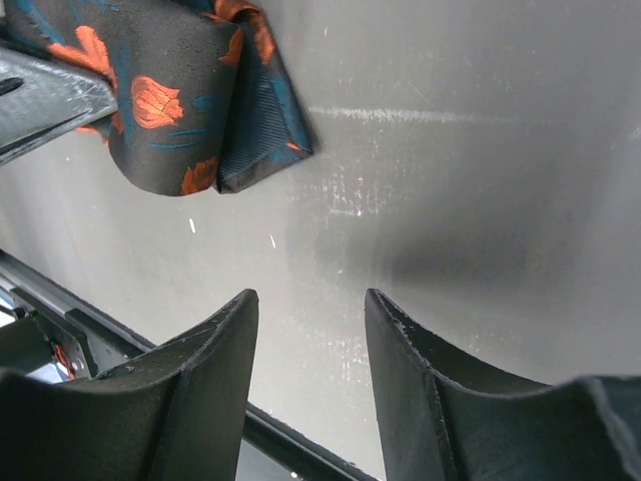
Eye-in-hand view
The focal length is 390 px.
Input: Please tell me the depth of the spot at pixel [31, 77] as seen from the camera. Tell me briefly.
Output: Roughly 15cm.
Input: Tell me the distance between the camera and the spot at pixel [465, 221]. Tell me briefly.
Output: The camera is 13cm from the spot at pixel [465, 221].
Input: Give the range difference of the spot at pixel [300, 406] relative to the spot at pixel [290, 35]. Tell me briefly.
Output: by 8cm
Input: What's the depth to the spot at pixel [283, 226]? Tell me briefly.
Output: About 18cm from the camera.
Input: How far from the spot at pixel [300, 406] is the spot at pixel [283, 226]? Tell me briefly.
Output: Somewhere around 11cm.
